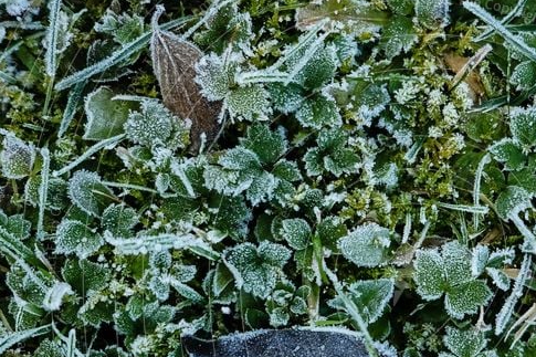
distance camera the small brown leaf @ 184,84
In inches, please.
9.8 inches
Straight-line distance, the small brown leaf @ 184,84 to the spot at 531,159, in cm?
8.9 centimetres
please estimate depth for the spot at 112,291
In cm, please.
24.7 centimetres
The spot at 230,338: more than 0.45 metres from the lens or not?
Nope
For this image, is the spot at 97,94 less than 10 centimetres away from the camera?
Nope
